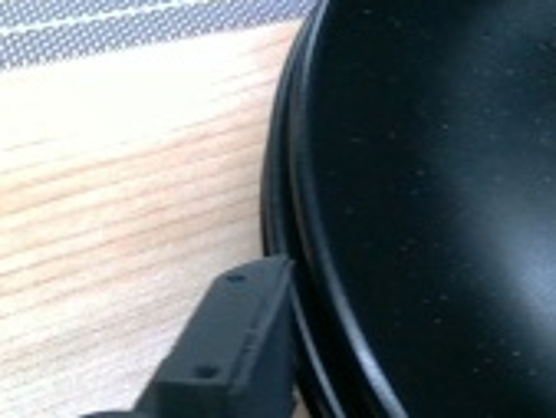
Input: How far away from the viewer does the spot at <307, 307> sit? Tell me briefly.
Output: Along the camera's viewing axis, the spot at <307, 307> is 97 mm out.
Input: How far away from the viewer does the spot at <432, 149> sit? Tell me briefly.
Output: Along the camera's viewing axis, the spot at <432, 149> is 155 mm out.
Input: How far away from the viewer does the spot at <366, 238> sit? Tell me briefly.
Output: Along the camera's viewing axis, the spot at <366, 238> is 122 mm out.
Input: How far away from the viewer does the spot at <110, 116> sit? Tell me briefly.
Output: Along the camera's viewing axis, the spot at <110, 116> is 178 mm out.
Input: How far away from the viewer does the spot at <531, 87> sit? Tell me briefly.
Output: Along the camera's viewing axis, the spot at <531, 87> is 175 mm out.
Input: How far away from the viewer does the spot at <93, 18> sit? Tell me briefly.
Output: Along the camera's viewing axis, the spot at <93, 18> is 198 mm out.
